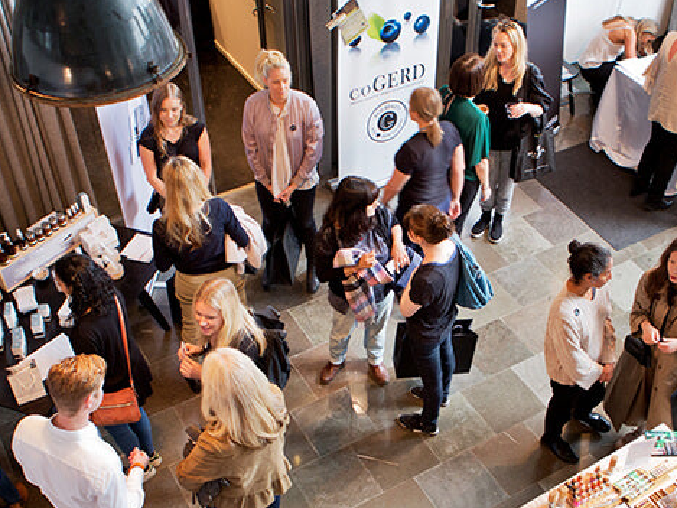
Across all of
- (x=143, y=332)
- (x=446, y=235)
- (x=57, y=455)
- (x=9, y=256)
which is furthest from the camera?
(x=143, y=332)

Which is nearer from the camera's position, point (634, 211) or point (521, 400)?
point (521, 400)

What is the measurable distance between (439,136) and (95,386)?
8.37ft

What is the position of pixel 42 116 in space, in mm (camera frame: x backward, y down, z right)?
(-5375, -822, -1779)

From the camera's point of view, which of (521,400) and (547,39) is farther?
(547,39)

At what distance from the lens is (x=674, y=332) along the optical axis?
3959mm

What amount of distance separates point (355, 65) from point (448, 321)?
2.46 meters

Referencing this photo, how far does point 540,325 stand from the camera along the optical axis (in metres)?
5.55

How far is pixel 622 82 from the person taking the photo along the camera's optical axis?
6670 mm

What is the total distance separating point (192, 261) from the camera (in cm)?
449

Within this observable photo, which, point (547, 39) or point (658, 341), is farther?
point (547, 39)

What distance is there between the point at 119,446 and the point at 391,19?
3.45 meters

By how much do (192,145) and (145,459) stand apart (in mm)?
2221

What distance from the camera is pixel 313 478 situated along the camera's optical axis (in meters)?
4.66

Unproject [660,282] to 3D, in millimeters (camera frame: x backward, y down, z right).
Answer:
(-3957, 132, 1529)

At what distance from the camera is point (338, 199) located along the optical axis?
436cm

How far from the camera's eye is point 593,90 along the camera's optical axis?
7.46 meters

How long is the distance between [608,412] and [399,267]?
136 cm

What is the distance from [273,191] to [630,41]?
338 centimetres

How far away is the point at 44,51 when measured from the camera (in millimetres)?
2162

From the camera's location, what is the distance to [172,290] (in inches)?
227

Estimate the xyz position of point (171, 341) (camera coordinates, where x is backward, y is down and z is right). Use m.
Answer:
(-5.58, 0.57, -1.08)

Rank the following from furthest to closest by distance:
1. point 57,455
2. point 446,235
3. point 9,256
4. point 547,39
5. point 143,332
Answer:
1. point 547,39
2. point 143,332
3. point 9,256
4. point 446,235
5. point 57,455
